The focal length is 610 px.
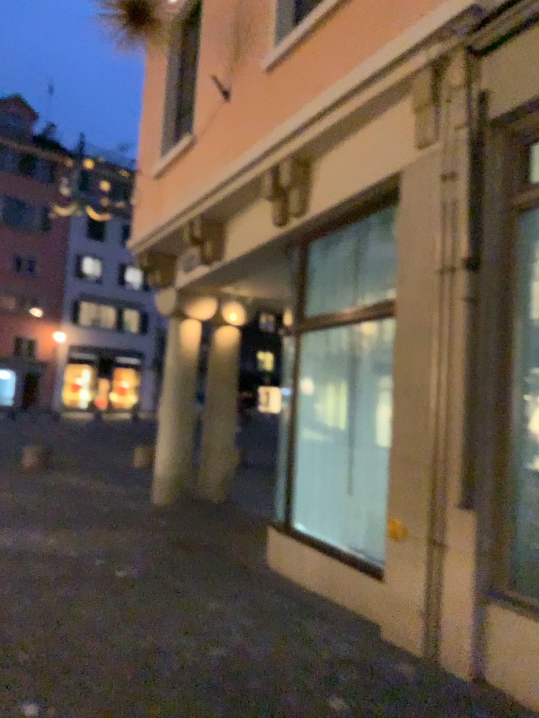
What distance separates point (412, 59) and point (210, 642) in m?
3.57

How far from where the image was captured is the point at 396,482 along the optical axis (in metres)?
3.56

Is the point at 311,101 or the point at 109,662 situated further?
the point at 311,101

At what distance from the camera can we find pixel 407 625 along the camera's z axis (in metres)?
3.37

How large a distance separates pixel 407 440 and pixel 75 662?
209 centimetres

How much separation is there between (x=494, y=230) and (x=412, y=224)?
1.90 ft

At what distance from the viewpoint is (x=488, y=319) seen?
10.4ft

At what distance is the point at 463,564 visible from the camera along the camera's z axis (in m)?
3.09

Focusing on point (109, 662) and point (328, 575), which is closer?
point (109, 662)

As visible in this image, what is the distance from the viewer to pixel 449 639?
3.12 meters

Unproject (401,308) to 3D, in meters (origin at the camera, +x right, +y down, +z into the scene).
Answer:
(0.80, -0.26, 3.64)

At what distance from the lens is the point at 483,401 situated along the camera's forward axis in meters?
3.14

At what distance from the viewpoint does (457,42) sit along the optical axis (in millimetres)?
3324

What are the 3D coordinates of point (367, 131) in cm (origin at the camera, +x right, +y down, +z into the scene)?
(69, -153, 422)

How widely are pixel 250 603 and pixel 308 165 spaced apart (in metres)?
3.31

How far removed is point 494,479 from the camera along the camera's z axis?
317cm

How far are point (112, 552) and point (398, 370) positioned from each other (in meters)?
2.91

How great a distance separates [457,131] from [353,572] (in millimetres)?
2795

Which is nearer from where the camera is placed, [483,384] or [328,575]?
[483,384]

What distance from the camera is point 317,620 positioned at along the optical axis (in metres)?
3.81

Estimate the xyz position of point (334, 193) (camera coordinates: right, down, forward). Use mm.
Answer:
(495, -1189, 4578)
